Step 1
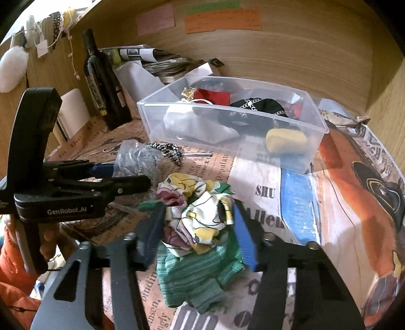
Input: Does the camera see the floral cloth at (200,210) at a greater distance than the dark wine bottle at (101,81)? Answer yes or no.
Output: No.
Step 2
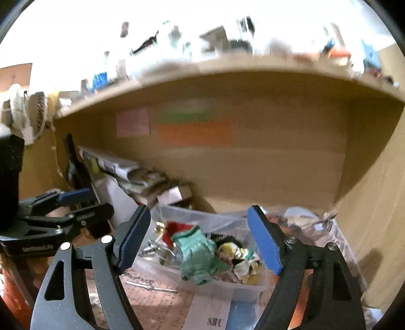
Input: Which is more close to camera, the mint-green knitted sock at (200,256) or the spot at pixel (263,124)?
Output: The mint-green knitted sock at (200,256).
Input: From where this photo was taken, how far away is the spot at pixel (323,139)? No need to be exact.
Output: 28 cm.
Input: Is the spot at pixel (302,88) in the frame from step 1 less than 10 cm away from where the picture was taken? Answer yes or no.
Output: No.
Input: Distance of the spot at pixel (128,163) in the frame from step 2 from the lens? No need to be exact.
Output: 40 cm.
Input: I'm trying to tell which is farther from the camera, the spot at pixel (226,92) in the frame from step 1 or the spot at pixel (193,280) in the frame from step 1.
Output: The spot at pixel (226,92) in the frame from step 1.
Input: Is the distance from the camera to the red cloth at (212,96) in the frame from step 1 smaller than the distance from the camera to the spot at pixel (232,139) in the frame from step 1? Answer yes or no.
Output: No.
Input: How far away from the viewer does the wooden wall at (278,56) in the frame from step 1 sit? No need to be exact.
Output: 27 cm.
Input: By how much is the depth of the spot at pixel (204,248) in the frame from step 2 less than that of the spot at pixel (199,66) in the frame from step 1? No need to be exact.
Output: 11 cm.
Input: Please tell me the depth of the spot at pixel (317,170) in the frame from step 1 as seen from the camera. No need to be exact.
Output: 17 cm.
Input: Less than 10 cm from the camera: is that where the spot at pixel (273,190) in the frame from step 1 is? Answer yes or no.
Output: No.
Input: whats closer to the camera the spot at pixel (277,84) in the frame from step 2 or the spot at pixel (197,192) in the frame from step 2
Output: The spot at pixel (277,84) in the frame from step 2.
